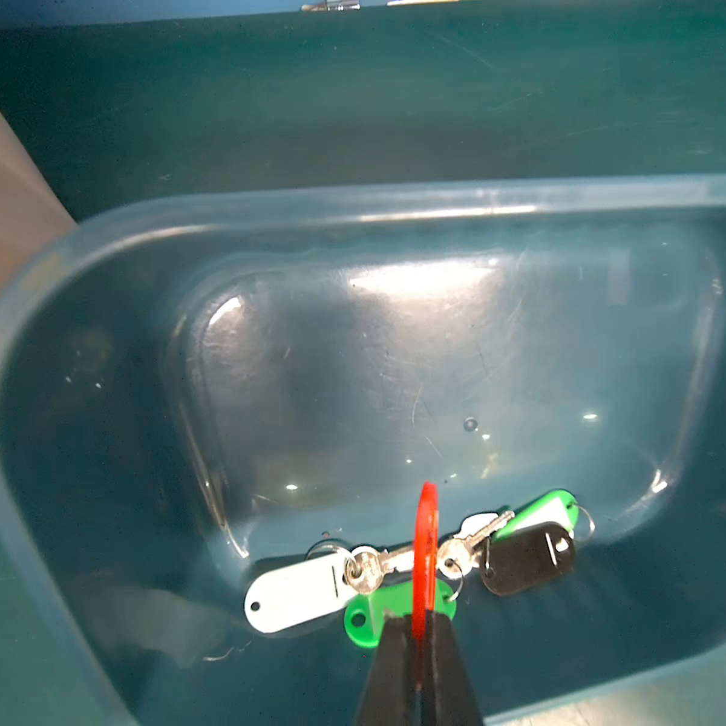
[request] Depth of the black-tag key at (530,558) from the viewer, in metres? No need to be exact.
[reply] 0.19 metres
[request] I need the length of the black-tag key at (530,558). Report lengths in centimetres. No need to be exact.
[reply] 5 centimetres
